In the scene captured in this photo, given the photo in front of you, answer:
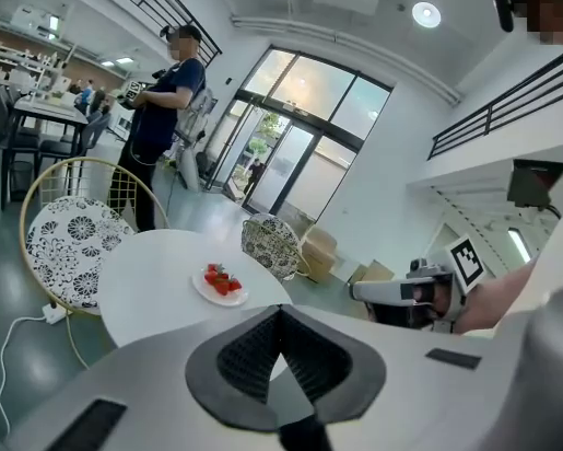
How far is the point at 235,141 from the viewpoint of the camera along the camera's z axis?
3.880 meters

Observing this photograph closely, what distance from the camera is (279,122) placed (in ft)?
12.206

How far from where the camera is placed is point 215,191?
12.828ft

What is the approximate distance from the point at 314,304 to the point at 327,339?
2.554m

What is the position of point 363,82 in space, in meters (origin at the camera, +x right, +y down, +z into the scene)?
(2.054, -3.535, 3.154)

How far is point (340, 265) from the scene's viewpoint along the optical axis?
347.2 cm

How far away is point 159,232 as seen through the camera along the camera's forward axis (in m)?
0.426

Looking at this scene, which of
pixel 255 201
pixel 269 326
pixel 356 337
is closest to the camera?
pixel 356 337

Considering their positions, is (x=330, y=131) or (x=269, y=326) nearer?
(x=269, y=326)

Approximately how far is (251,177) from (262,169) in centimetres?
34.3

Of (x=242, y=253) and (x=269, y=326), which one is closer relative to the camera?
(x=269, y=326)

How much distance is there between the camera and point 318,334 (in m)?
0.067

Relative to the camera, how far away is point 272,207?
3.897 meters

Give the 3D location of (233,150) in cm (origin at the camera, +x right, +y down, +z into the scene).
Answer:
(-120.9, -190.7, 391.4)

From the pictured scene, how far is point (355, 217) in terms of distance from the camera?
3369 millimetres

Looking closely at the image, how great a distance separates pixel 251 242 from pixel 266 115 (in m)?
4.058

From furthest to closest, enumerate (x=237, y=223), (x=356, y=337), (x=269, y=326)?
(x=237, y=223) → (x=269, y=326) → (x=356, y=337)

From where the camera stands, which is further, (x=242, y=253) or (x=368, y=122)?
(x=368, y=122)

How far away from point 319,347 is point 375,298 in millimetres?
154

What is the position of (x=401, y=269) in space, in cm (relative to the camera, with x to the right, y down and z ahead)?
(266.8, 97.4, 318.5)

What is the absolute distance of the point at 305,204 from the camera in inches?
147.41

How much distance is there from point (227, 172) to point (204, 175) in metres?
0.579

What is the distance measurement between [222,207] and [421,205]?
4.318 metres
